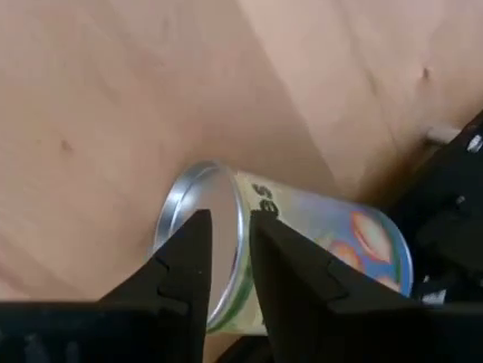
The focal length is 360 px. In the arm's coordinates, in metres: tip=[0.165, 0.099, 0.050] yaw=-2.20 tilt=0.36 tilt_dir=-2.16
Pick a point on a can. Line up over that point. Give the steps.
Can: pixel (240, 189)
Going straight down, the gripper lands at: (173, 156)
Offset right in the picture ~ 0.012 m
Offset up in the picture ~ 0.001 m
Picture right, in the arm's axes = (cos(yaw), sin(yaw)) = (cos(-2.20), sin(-2.20)) = (-0.589, -0.808)
Picture up, in the arm's axes = (-sin(yaw), cos(yaw)) = (0.808, -0.589)
Move = offset right * picture right + offset up * picture up = 0.012 * (-0.589, -0.808) + 0.001 * (0.808, -0.589) = (-0.006, -0.010) m
New position = tip + move = (0.165, 0.099) + (-0.006, -0.010) = (0.159, 0.089) m
Distance to move = sqrt((-0.006)**2 + (-0.010)**2) = 0.012 m
Already lined up (within 0.02 m)? 0.012 < 0.02, so yes
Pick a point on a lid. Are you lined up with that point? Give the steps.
Lid: pixel (203, 190)
Going straight down, the gripper lands at: (173, 156)
Offset right in the picture ~ 0.008 m
Offset up in the picture ~ -0.011 m
Picture right, in the arm's axes = (cos(yaw), sin(yaw)) = (cos(-2.20), sin(-2.20)) = (-0.589, -0.808)
Picture up, in the arm's axes = (-sin(yaw), cos(yaw)) = (0.808, -0.589)
Move = offset right * picture right + offset up * picture up = 0.008 * (-0.589, -0.808) + (-0.011) * (0.808, -0.589) = (-0.014, 0.000) m
New position = tip + move = (0.165, 0.099) + (-0.014, 0.000) = (0.151, 0.099) m
Distance to move = sqrt((-0.014)**2 + 0.000**2) = 0.014 m
Lined up (within 0.02 m)? 0.014 < 0.02, so yes
